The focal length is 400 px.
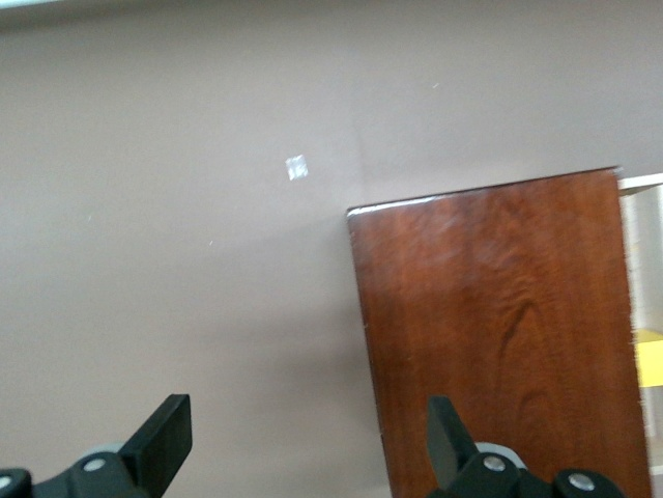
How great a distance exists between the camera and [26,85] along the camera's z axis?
570mm

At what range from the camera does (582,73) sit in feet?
1.839

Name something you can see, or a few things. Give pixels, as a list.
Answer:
- block [651,358]

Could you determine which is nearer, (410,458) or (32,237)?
(410,458)

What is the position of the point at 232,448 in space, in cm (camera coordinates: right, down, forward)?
(-15.5, 29.7, 60.7)

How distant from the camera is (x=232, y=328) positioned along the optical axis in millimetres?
595

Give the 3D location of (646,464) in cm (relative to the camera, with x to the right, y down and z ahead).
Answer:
(30.6, 20.7, 39.2)

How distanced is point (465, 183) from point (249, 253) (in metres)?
0.329

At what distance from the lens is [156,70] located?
0.566m

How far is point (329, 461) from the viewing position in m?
0.608

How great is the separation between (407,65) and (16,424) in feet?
2.600

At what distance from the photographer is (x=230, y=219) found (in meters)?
0.583

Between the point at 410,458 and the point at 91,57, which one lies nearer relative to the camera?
the point at 410,458

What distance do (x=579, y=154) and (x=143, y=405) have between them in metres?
0.742

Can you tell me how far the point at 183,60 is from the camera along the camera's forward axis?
56.5 cm

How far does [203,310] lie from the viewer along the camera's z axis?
593 mm

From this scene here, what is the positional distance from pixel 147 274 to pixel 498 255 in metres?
0.482
